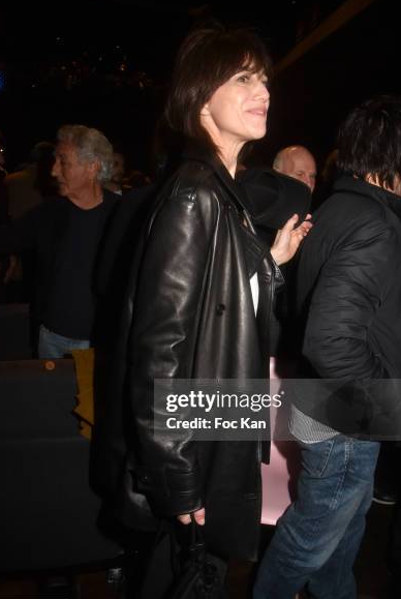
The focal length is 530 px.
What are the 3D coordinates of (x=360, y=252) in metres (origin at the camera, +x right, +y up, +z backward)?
(0.41, 0.12, -1.38)

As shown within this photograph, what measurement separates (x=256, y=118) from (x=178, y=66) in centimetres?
25

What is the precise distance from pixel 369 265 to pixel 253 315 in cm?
36

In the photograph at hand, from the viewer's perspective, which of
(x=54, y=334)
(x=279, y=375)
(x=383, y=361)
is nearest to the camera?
(x=383, y=361)

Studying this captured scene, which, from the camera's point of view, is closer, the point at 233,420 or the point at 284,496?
the point at 233,420

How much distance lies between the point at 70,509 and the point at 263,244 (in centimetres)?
113

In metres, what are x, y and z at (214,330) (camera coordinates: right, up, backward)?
(0.03, -0.07, -1.23)

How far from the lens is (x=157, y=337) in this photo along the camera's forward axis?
45.5 inches

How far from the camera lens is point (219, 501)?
50.7 inches

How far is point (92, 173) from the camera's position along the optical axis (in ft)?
8.52

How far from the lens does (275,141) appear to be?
7283mm

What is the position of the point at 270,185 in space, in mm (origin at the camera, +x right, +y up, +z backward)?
(214, 349, -1638)

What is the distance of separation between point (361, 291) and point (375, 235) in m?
0.15

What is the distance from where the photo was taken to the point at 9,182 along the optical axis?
434cm

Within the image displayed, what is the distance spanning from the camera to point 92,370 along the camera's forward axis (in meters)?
1.69

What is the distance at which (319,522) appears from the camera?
159cm

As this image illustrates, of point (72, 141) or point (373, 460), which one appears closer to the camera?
point (373, 460)

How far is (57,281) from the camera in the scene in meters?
2.49

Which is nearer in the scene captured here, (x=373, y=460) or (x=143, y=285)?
(x=143, y=285)

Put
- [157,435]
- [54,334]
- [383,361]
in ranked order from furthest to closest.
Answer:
1. [54,334]
2. [383,361]
3. [157,435]

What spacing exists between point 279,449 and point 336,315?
766 millimetres

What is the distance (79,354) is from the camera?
1717 mm

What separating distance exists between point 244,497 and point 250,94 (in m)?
1.01
